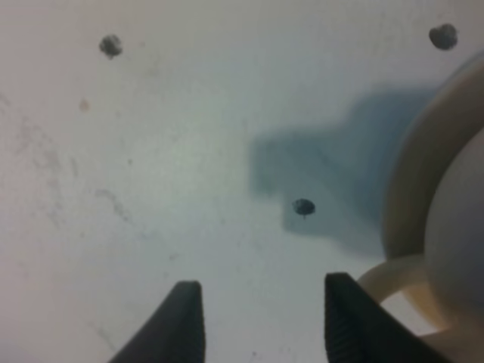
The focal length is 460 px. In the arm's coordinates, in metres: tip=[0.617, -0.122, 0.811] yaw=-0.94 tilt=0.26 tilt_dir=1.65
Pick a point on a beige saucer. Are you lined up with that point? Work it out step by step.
Beige saucer: at (452, 117)
Where the gripper would land: (277, 228)
Gap right in the image ≈ 0.053 m
Gap up in the image ≈ 0.043 m
Image right, in the arm's axes = (cos(yaw), sin(yaw)) = (cos(-0.94), sin(-0.94)) = (0.590, -0.808)
Image up, in the arm's axes = (-sin(yaw), cos(yaw)) = (0.808, 0.590)
Move = gap right × image right + gap up × image up = 0.053 × (0.590, -0.808) + 0.043 × (0.808, 0.590) = (0.066, -0.017) m
Target = tip + move = (0.617, -0.122) + (0.066, -0.017) = (0.683, -0.139) m
Distance to move = √(0.066² + (-0.017)²) = 0.068 m
Lined up (within 0.02 m)? 0.068 ≥ 0.02, so no
